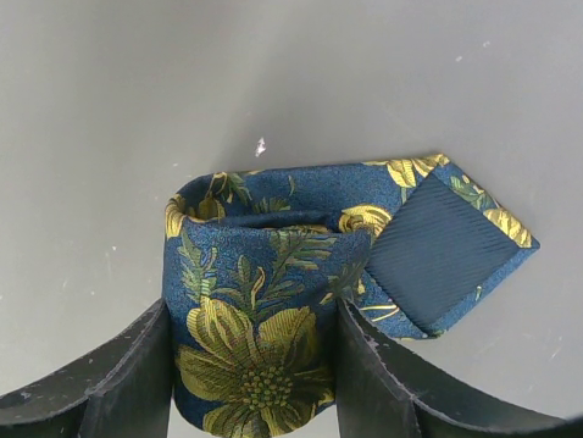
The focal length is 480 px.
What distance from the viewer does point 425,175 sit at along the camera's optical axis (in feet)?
0.589

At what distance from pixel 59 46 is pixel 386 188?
13.1 centimetres

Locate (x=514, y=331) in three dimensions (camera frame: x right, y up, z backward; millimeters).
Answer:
(88, -45, -190)

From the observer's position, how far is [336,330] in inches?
5.10

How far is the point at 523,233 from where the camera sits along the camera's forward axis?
0.182m

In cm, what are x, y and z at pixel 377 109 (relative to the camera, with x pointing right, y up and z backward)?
(3.1, 4.0, -17.9)

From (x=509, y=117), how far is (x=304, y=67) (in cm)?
7.7

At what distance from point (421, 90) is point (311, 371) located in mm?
110

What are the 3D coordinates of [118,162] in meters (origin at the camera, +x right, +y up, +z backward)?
(-0.066, 0.021, -0.180)

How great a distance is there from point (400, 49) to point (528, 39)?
0.046 m

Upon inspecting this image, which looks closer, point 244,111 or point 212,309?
point 212,309

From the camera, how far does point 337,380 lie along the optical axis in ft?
0.418

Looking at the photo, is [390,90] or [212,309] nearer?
[212,309]

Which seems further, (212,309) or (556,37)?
(556,37)

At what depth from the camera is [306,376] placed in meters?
0.126

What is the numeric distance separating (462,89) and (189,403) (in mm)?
142

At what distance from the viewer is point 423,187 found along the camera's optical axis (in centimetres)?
18.0

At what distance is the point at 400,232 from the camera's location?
0.183 m

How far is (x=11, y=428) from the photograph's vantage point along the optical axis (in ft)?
0.146

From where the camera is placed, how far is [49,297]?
0.186m

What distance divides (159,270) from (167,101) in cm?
6.4
